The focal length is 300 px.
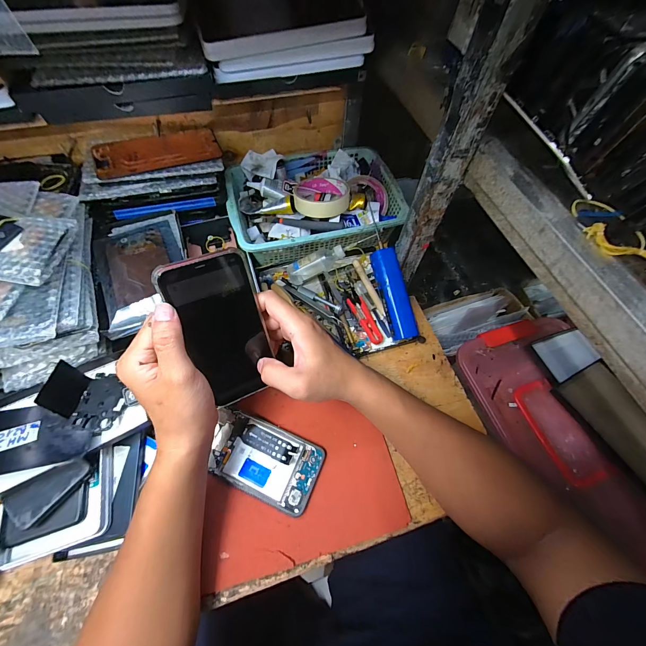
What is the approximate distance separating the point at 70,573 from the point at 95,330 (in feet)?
0.816

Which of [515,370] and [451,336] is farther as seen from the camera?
[451,336]

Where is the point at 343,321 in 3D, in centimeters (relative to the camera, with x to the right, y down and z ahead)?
(3.1, -0.2, 44.4)

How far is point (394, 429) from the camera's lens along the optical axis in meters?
0.303

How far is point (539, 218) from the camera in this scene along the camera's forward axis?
9.48 inches

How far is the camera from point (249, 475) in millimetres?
338

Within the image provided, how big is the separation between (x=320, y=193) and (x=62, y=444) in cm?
46.9

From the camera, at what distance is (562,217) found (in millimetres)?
236

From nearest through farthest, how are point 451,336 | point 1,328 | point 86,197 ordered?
point 1,328 < point 86,197 < point 451,336

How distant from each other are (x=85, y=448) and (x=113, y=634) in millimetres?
161

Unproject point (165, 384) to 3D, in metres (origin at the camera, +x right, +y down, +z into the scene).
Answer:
(-0.126, 0.050, 0.237)

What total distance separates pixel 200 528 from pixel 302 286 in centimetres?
32.5

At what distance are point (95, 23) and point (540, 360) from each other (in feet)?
2.123

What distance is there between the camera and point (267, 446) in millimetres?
353

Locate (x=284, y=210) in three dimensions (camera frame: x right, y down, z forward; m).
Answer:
(-0.062, -0.183, 0.480)

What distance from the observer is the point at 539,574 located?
0.256 m

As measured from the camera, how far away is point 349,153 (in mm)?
523

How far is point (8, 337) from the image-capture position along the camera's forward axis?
286mm

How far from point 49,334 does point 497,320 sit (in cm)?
63.6

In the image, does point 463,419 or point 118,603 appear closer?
point 118,603

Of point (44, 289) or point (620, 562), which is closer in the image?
point (620, 562)

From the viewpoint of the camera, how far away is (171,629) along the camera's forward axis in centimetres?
24.3

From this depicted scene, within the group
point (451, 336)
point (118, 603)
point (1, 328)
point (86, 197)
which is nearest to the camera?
point (118, 603)
